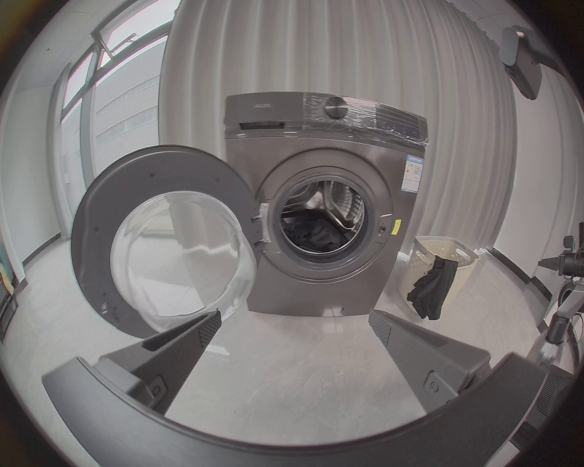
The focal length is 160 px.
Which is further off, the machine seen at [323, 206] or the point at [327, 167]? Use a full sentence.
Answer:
Given the machine seen at [323, 206] and the point at [327, 167], the farther one from the lens is the machine seen at [323, 206].
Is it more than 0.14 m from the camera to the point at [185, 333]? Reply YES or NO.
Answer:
NO
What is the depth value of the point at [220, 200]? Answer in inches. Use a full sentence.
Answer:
Looking through the camera, the point at [220, 200] is about 12.6 in away.
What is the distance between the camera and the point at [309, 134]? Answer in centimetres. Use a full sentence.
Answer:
The camera sees the point at [309, 134] at a depth of 35.8 cm.
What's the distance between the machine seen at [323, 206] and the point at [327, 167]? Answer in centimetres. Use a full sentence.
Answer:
The point at [327, 167] lies at a distance from the machine seen at [323, 206] of about 33.8 cm.
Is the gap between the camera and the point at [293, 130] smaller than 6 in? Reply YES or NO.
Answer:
NO
